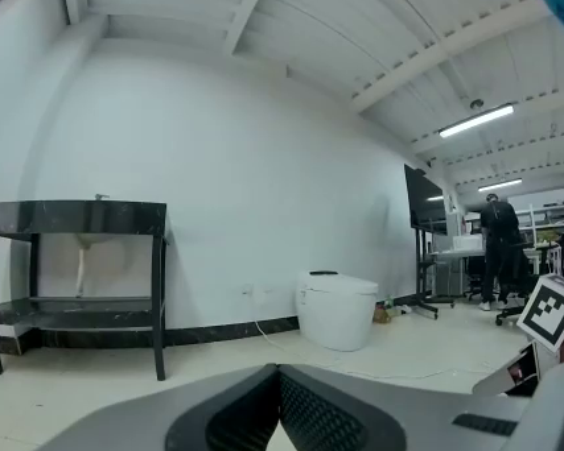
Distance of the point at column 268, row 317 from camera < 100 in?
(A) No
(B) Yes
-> (B)
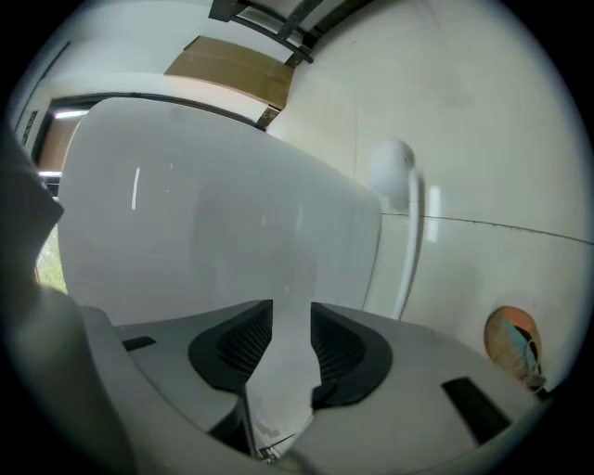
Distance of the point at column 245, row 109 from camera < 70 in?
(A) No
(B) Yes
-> (B)
